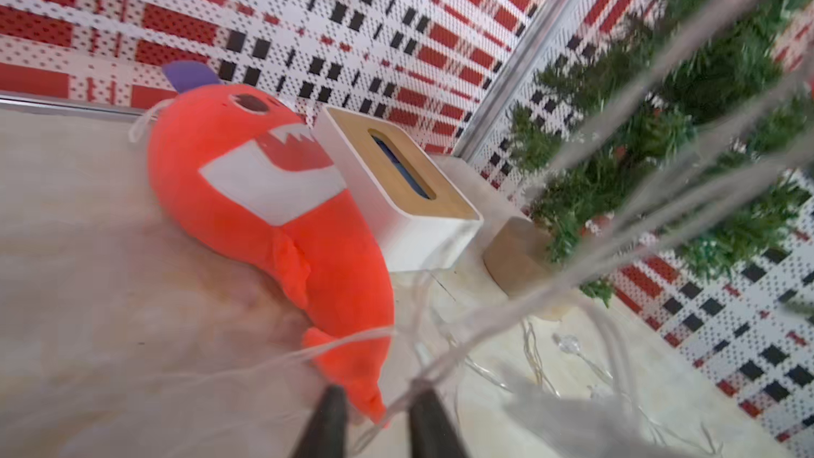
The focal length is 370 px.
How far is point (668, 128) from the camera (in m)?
0.28
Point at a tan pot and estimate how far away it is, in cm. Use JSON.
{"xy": [516, 256], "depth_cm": 39.4}
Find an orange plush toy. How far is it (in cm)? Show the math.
Location: (245, 179)
Edge pixels: (170, 104), (393, 321)
Apparent size = √((393 − 170)² + (321 − 104)²) = 311 px
Real size ≈ 17.9 cm
Depth = focal length × real size ÷ apparent size = 370 × 17.9 ÷ 311 = 21.3 cm
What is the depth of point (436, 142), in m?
0.73
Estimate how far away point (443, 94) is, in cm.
65.7
